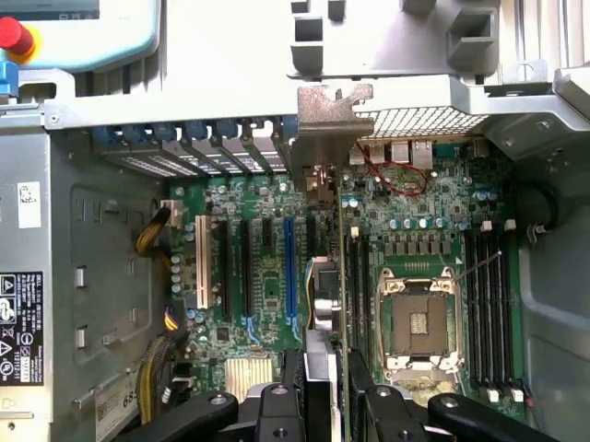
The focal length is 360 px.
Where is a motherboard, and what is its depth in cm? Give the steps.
Pixel: (427, 237)
Endpoints: (170, 293), (517, 279)
Size in the image = √((517 − 170)² + (293 − 279)²) = 347 px
Real size ≈ 32.1 cm
Distance from the camera = focal length × real size / size in the image = 360 × 32.1 / 347 = 33.3 cm
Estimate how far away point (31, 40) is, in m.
0.340
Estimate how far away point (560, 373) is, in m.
0.276
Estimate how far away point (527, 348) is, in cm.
31.6
